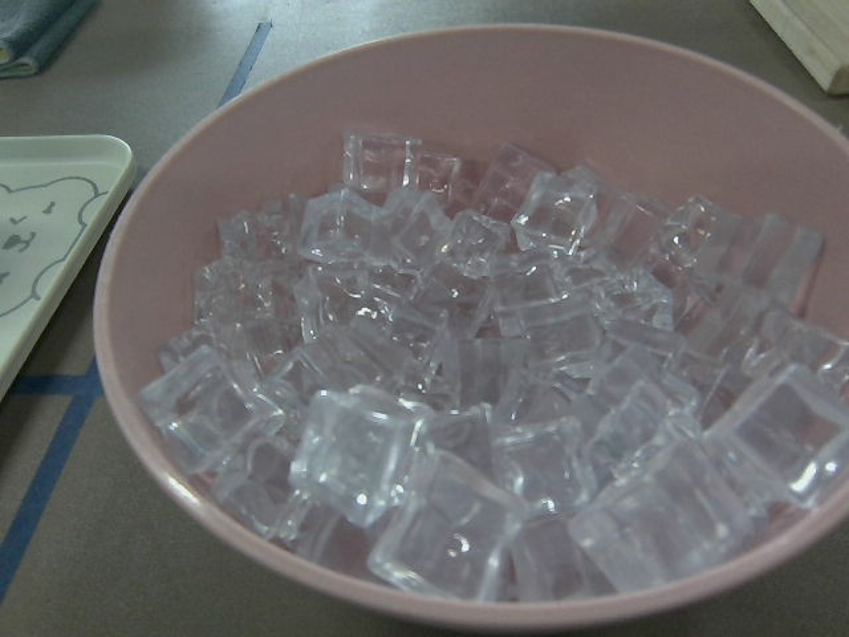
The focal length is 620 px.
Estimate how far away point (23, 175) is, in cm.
34.7
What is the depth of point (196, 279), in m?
0.188
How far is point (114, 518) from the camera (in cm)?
21.6
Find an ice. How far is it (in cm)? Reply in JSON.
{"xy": [443, 544], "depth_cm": 11.7}
